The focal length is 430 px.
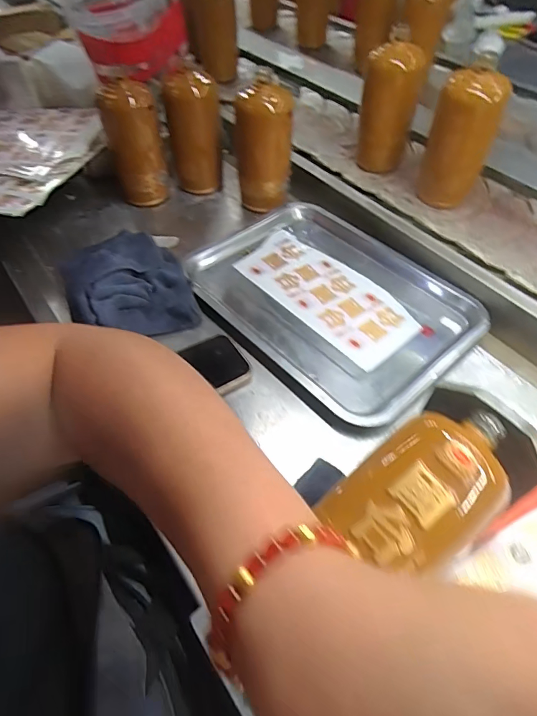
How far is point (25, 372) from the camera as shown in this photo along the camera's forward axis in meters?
0.266

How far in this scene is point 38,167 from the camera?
25.16 inches

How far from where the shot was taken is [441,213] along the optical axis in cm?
63.9

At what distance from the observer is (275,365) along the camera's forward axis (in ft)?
1.594

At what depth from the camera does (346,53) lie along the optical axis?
1162mm

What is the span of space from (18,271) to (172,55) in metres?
0.401

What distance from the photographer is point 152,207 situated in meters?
0.712

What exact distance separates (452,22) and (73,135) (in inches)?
35.68

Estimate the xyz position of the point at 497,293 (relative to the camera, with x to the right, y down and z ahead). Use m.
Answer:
(0.288, -0.081, 0.542)

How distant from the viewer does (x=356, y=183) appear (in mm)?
707

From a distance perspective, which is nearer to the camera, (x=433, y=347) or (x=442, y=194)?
(x=433, y=347)

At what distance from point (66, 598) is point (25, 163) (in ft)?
2.057

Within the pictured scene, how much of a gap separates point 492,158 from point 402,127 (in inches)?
6.24

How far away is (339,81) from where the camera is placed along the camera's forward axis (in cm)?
104.4

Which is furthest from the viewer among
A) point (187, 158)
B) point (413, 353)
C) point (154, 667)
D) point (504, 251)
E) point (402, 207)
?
point (187, 158)

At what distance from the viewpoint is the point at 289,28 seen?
1136 millimetres

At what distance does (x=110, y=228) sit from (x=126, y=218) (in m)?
0.031

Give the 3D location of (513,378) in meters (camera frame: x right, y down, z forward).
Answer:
(0.281, 0.024, 0.493)

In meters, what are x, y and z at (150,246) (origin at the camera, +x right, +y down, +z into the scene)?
(-0.160, -0.152, 0.585)

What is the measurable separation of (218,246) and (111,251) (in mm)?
146

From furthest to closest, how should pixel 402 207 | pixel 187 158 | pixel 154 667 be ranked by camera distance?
pixel 187 158
pixel 402 207
pixel 154 667

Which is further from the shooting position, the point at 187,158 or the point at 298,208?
the point at 187,158
